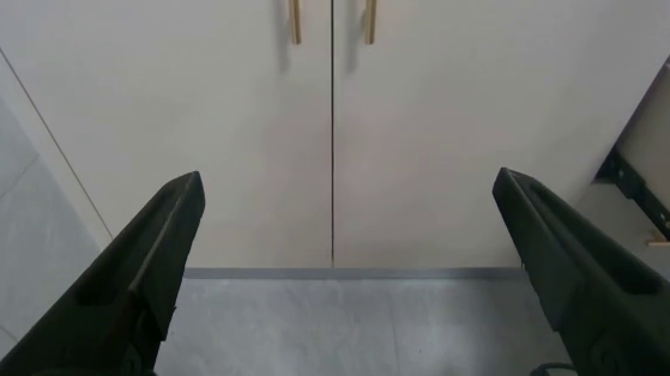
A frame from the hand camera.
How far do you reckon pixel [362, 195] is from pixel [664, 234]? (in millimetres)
421
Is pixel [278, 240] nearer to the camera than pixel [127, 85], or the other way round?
pixel [127, 85]
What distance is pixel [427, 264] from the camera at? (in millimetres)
812
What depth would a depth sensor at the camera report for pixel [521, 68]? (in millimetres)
517
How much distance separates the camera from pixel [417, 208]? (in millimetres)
696
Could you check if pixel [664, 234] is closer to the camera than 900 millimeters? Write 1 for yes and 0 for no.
1
